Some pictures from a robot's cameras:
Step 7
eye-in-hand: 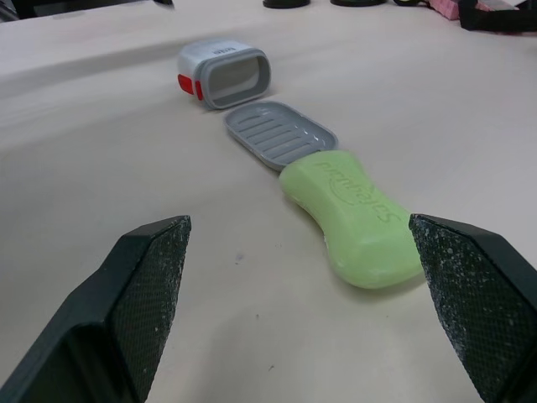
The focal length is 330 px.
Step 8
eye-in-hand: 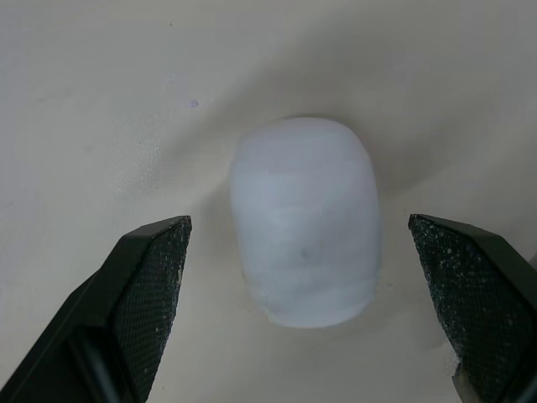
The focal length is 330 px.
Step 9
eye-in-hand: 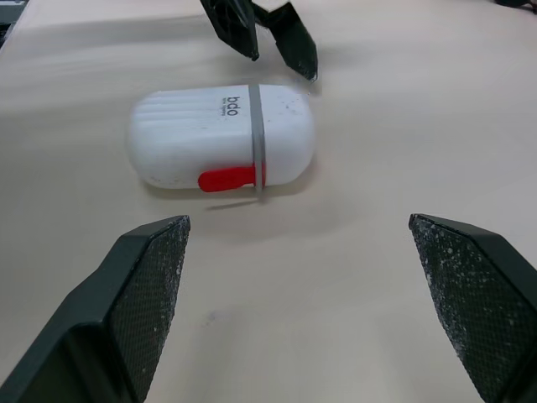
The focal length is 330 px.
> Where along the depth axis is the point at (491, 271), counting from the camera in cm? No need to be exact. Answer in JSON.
{"answer_cm": 7}
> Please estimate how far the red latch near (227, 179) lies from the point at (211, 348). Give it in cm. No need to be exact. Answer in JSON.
{"answer_cm": 9}
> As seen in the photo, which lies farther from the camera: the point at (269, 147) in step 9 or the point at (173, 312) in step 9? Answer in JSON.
{"answer": "point at (269, 147) in step 9"}
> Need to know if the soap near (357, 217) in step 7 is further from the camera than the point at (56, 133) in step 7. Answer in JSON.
{"answer": false}
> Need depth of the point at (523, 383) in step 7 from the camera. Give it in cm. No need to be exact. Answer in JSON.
{"answer_cm": 6}
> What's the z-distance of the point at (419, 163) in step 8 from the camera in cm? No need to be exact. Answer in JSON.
{"answer_cm": 11}
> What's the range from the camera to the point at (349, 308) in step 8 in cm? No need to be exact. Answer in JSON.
{"answer_cm": 9}
